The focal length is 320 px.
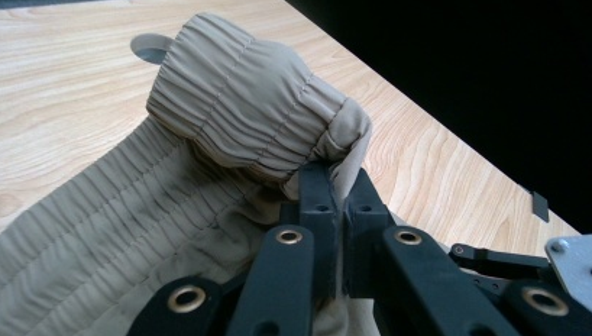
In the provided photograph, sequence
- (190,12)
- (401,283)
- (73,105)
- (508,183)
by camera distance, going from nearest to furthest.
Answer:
1. (401,283)
2. (73,105)
3. (190,12)
4. (508,183)

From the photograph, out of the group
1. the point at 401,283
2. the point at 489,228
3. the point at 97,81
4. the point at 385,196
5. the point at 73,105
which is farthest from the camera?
the point at 489,228

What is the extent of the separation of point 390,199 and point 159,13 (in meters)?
0.317

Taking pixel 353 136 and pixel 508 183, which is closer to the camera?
pixel 353 136

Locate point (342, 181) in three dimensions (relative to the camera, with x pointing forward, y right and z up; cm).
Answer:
(9.6, 1.4, -0.4)

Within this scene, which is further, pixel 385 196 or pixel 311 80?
pixel 385 196

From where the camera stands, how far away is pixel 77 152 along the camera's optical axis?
8.52 inches

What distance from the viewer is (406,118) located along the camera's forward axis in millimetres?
409

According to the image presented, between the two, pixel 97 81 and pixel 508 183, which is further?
pixel 508 183

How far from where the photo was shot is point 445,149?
39.7 cm

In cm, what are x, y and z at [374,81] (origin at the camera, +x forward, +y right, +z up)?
(43.6, 10.9, 12.0)

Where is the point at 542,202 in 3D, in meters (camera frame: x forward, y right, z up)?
(0.402, 0.320, -0.044)

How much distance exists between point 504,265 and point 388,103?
263 mm

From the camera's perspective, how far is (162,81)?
0.342 ft

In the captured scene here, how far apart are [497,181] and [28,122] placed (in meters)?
0.482

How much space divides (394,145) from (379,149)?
0.027 meters

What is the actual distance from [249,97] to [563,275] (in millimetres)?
162

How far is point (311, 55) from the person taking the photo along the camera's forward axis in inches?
16.30

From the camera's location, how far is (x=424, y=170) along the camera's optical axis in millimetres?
354

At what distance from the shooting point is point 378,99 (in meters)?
0.411

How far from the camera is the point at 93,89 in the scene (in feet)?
0.831

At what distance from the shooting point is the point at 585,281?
0.139 m
